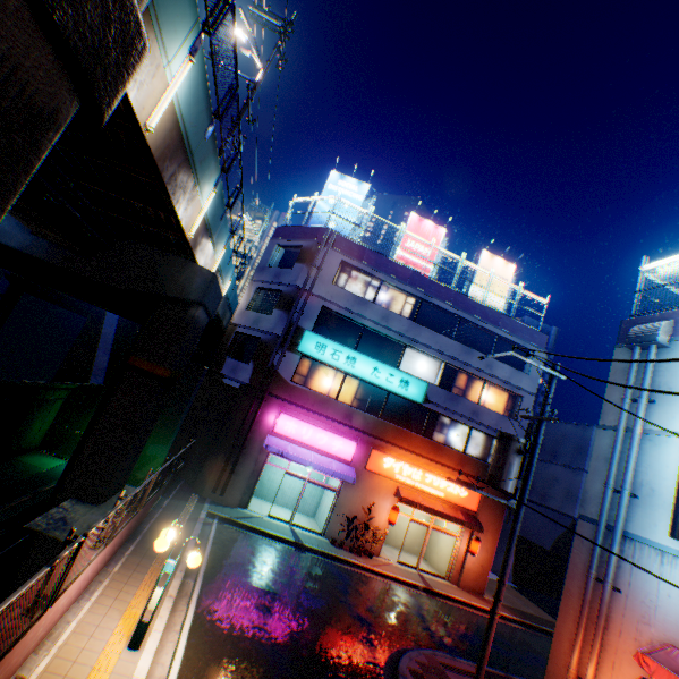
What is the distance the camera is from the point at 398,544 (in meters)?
23.0

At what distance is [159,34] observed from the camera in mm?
6201

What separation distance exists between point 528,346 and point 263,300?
16.9 meters

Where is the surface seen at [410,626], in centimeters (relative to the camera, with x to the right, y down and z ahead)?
(262, 1062, 1362)

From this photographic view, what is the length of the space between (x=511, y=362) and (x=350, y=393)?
430 inches

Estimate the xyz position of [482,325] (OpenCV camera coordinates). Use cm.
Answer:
(882, -85, 2269)

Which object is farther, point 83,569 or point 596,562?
point 596,562

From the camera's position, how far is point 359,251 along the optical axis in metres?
21.5

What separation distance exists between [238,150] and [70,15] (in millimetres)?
9677

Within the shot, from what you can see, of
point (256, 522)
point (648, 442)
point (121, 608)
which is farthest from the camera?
point (256, 522)

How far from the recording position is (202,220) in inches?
495

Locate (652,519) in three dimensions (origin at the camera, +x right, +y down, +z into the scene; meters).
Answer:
(8.39, 4.84, 9.99)

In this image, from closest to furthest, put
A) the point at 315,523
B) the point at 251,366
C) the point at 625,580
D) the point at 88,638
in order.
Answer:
the point at 88,638 → the point at 625,580 → the point at 251,366 → the point at 315,523

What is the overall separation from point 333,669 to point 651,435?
11.0m

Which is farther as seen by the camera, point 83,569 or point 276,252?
point 276,252

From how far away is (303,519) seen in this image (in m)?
20.6

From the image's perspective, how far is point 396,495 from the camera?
786 inches

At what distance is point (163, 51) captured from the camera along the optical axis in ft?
21.4

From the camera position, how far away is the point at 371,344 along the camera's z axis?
847 inches

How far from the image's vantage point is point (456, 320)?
23059 millimetres

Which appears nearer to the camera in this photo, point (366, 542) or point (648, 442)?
point (648, 442)

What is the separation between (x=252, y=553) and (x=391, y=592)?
21.6 ft

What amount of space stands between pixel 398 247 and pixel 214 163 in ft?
49.3
